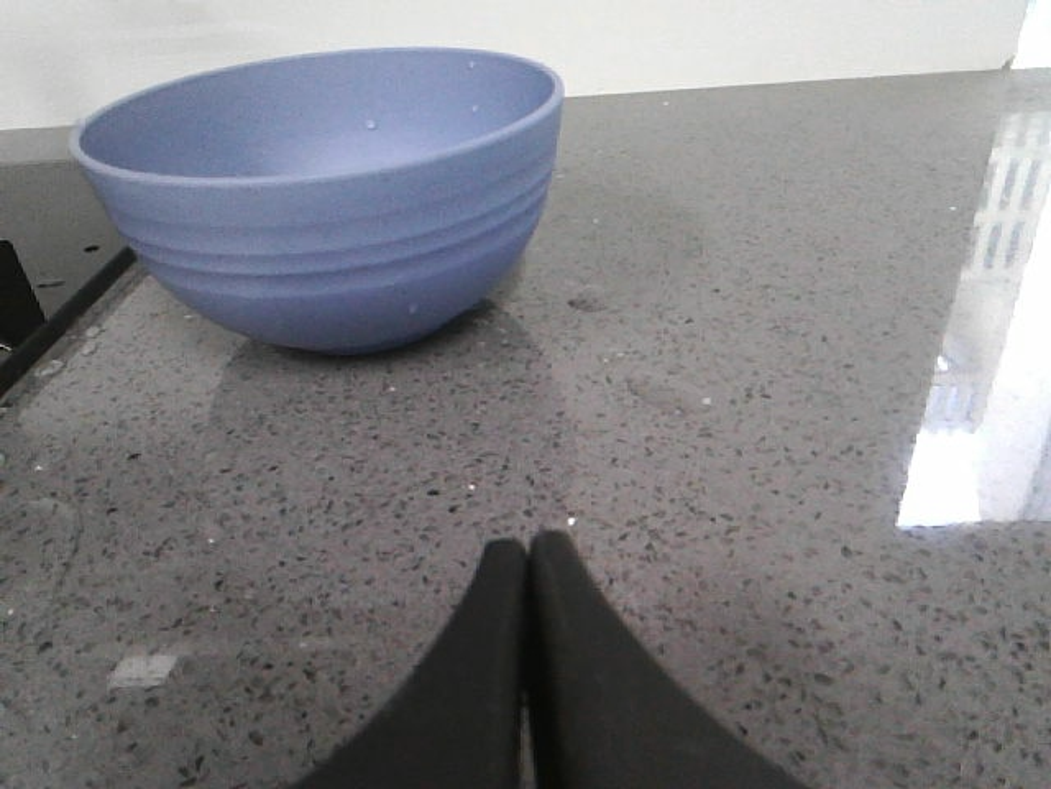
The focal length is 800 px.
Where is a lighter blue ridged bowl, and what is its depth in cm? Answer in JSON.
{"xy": [319, 199], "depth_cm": 19.4}
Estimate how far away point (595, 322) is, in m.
0.273
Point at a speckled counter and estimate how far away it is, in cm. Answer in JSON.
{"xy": [738, 410], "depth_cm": 22.8}
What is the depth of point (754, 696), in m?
0.152
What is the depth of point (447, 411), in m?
0.235
